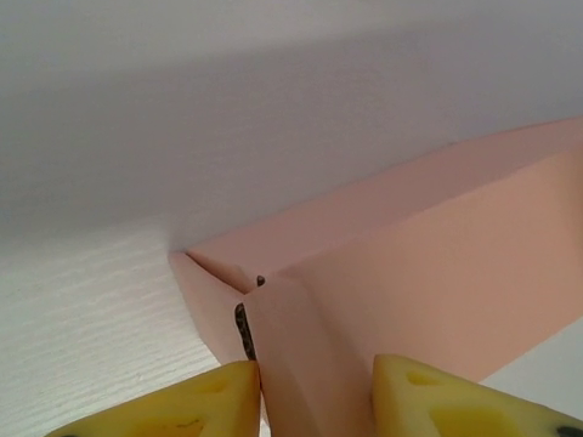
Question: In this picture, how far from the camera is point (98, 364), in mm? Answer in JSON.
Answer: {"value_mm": 178}

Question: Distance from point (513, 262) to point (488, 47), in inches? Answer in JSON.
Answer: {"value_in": 6.5}

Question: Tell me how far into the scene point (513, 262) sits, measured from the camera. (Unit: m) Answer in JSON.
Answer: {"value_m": 0.121}

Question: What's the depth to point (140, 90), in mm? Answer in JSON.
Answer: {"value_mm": 180}

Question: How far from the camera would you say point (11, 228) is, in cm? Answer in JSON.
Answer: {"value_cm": 16.5}

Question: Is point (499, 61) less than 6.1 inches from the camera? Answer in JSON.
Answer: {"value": false}

